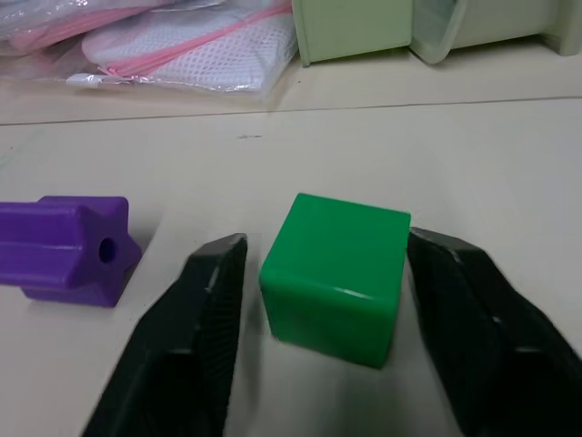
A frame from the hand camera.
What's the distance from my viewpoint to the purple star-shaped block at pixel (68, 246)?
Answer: 93 millimetres.
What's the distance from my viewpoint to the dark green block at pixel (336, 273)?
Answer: 73 millimetres.
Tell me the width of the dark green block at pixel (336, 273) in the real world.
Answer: 28 millimetres.
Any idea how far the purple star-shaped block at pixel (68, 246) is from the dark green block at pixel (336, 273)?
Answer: 71 millimetres.
